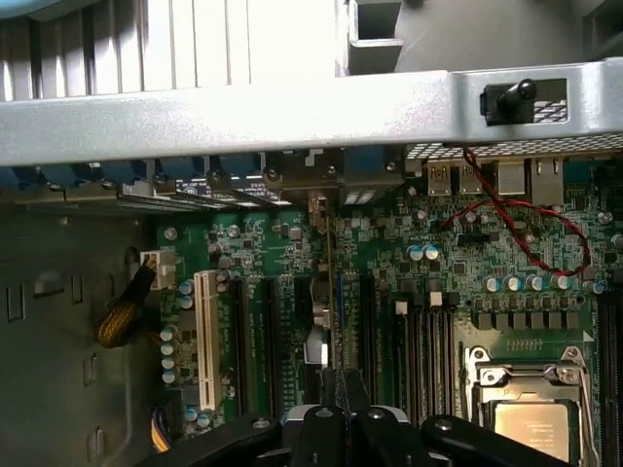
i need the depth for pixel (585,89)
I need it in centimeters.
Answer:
8.8 cm
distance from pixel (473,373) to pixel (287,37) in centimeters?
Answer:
25.1 cm
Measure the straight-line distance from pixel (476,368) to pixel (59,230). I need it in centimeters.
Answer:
24.2 cm
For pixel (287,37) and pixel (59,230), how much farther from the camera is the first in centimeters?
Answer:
8.3 cm
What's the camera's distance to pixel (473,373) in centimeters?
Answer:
23.8 cm
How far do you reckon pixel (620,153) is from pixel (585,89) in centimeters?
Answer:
15.2 cm
